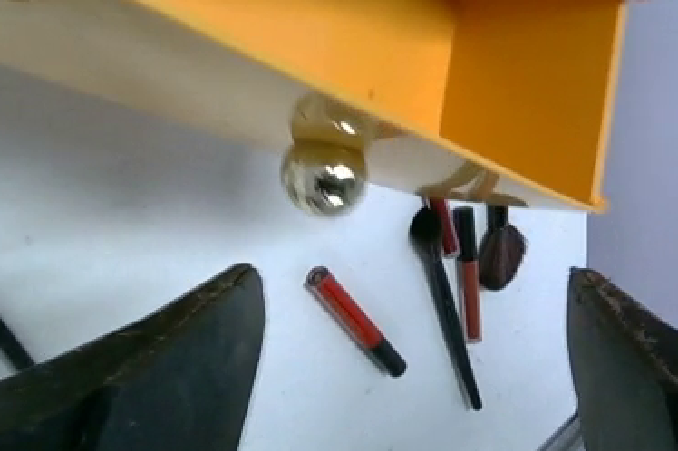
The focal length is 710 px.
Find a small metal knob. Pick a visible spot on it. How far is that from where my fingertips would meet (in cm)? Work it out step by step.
Where the fingertips would meet: at (412, 282), depth ≈ 14.9 cm
Small metal knob: at (325, 176), depth ≈ 18.2 cm
Ahead = object depth − fingertip depth = 18.2 − 14.9 = 3.3 cm
Right of the fingertips ≈ -2.3 cm
Down from the fingertips ≈ -2.3 cm
Total distance = √(ahead² + right² + down²) = √(3.3² + (-2.3)² + (-2.3)²) = 4.6 cm
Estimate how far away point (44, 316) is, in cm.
26.6
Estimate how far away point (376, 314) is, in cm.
43.9
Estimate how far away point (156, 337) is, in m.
0.101
